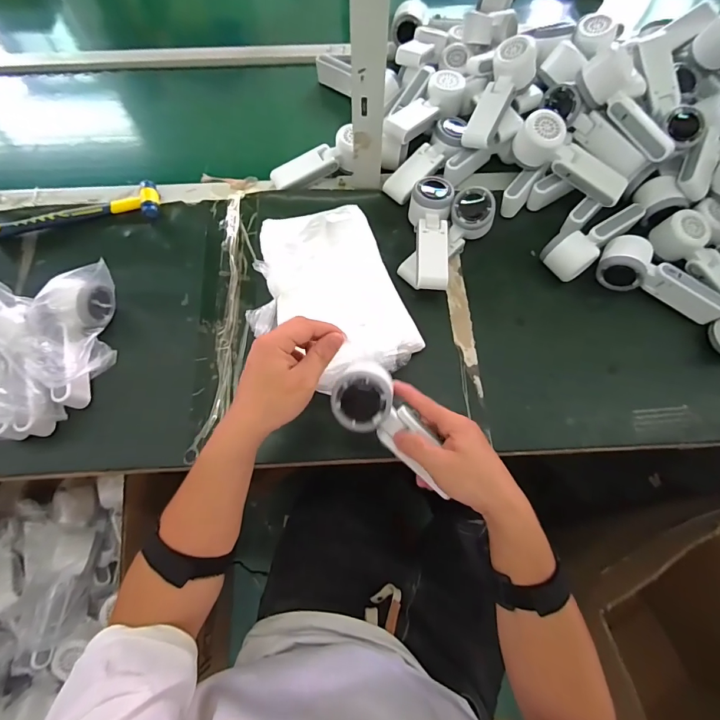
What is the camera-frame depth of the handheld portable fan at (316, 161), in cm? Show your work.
Edges: (273, 185), (353, 135)
Real span parallel to the image plane ~ 14.6 cm
Span in the image = sqrt((353 - 273)**2 + (185 - 135)**2) = 94 px
Focal length ~ 390 px
Distance = focal length * real span / span in the image = 390 * 14.6 / 94 = 60.6 cm
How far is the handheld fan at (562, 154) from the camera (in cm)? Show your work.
Edges: (518, 130), (627, 185)
Real span parallel to the image plane ~ 17.2 cm
Span in the image = sqrt((627 - 518)**2 + (185 - 130)**2) = 122 px
Distance = focal length * real span / span in the image = 390 * 17.2 / 122 = 55.0 cm
